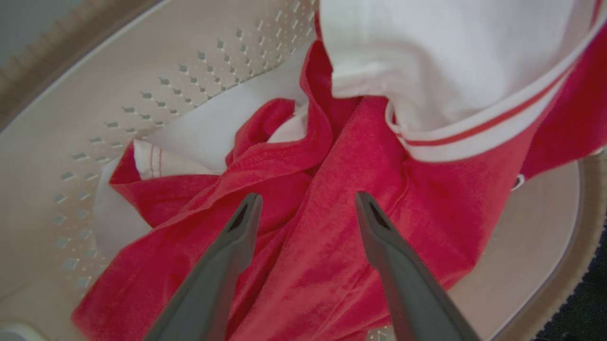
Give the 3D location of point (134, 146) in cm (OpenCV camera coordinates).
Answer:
(-11.9, -2.5, 15.8)

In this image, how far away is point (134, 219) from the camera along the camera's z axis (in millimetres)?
167

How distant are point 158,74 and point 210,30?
0.038m

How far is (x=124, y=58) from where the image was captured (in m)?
0.104

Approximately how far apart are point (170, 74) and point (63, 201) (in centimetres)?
10.1

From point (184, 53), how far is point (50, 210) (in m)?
0.119

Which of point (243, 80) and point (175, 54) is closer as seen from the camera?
point (175, 54)

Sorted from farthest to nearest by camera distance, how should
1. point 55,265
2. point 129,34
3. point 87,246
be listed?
point 87,246, point 55,265, point 129,34

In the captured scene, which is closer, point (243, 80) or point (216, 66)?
point (216, 66)

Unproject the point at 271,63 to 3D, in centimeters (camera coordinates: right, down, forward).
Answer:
(-2.7, -9.7, 18.7)

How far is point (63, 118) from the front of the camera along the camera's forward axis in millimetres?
105

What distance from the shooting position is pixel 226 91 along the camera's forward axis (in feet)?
0.592

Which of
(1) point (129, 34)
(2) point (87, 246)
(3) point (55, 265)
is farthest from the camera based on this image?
(2) point (87, 246)

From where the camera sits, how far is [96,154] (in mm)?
138

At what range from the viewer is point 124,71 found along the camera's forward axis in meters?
0.110

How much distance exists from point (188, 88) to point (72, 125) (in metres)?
0.067

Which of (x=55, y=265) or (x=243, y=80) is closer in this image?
(x=55, y=265)

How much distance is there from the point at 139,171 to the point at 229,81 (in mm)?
93

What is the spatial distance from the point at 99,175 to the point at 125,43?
0.323 ft

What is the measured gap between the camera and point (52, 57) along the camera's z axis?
81mm

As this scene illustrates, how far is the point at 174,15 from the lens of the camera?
0.103m

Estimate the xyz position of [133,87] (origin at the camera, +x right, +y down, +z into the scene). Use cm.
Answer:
(-9.4, -5.1, 12.2)

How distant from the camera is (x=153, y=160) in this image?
16.3cm
